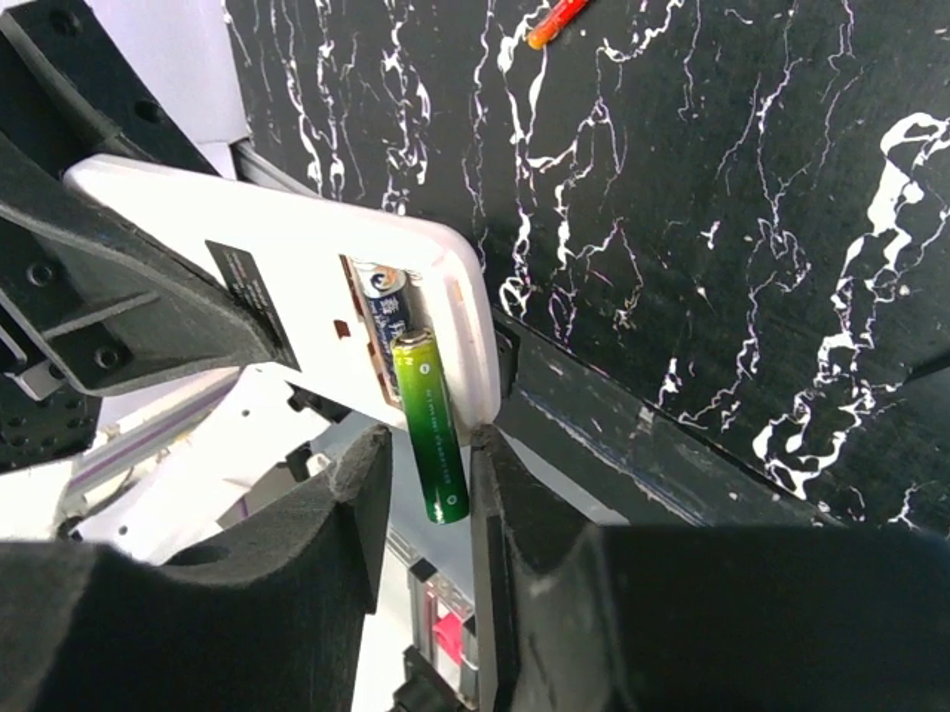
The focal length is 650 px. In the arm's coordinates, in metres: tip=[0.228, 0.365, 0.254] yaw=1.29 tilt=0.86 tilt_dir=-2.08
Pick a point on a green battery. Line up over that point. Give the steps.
Green battery: at (417, 356)
Going straight down, the gripper lands at: (853, 166)
Error right in the image ≈ 0.003 m
Error up in the image ≈ 0.028 m (measured parallel to the ground, though from here the point appears below the landing spot)
Image right, in the arm's axes = (cos(yaw), sin(yaw)) = (cos(1.29), sin(1.29)) = (0.277, 0.961)
Image up, in the arm's axes = (-sin(yaw), cos(yaw)) = (-0.961, 0.277)
Move = error right × image right + error up × image up = 0.003 × (0.277, 0.961) + 0.028 × (-0.961, 0.277) = (-0.026, 0.011) m
New position = tip + move = (0.228, 0.365) + (-0.026, 0.011) = (0.202, 0.376) m
Length of the move = √((-0.026)² + 0.011²) = 0.028 m
Lined up before moving (within 0.02 m)? 0.028 ≥ 0.02, so no
